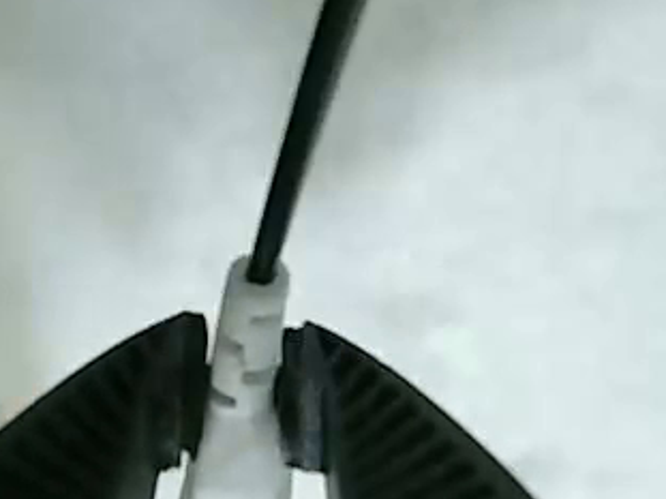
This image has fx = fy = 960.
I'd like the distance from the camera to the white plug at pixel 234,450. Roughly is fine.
5 in from the camera.
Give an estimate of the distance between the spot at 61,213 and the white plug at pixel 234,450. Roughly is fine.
That's roughly 2 in.
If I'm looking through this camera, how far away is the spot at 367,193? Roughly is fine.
Somewhere near 6 in.
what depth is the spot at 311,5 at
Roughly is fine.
That's 5 in.
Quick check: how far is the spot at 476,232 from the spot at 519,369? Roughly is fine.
Estimated: 1 in.
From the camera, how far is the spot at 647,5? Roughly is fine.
That's 5 in.
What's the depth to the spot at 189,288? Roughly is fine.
Around 7 in.
